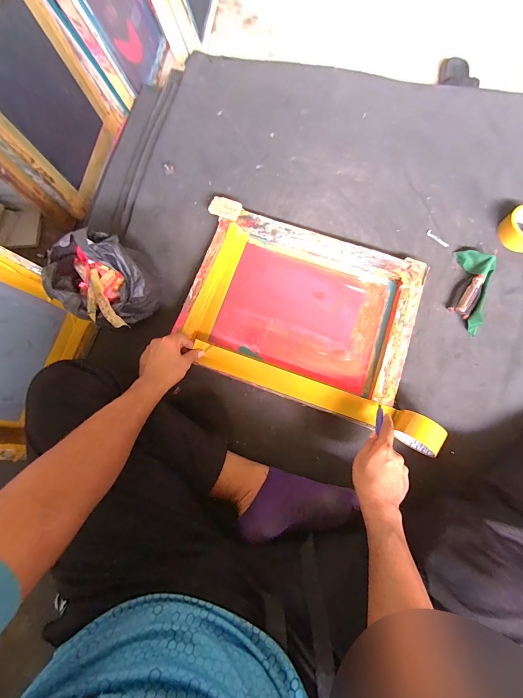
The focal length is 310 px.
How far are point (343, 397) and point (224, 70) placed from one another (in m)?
0.926

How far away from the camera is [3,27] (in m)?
0.619

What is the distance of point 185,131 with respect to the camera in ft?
2.626

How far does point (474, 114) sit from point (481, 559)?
40.22 inches

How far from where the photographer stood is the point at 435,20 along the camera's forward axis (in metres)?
1.083

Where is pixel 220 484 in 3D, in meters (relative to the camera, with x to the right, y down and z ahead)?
(-0.072, 0.239, 0.544)

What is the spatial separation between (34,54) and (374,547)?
1.171 meters

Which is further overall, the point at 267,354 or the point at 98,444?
the point at 267,354

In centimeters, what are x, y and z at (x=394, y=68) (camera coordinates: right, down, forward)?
(46.5, -97.6, 107.9)

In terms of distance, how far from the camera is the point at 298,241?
712 millimetres

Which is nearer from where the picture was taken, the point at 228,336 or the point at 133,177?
the point at 228,336

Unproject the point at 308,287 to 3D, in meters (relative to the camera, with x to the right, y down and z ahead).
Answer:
(0.109, -0.143, 0.715)

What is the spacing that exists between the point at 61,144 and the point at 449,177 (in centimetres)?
101.0

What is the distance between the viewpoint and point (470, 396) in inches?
25.40

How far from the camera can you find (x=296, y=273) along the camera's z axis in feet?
2.378

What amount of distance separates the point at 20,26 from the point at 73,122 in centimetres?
19.8

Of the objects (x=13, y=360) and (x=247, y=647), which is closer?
(x=247, y=647)

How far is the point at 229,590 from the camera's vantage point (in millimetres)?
425

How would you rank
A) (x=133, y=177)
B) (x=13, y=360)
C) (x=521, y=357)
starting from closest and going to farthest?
(x=13, y=360) < (x=521, y=357) < (x=133, y=177)

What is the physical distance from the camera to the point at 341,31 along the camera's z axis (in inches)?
43.45

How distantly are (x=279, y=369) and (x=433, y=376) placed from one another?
1.078ft

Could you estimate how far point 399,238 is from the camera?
74.3 cm

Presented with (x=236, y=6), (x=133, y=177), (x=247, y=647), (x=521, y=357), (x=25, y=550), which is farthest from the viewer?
(x=236, y=6)
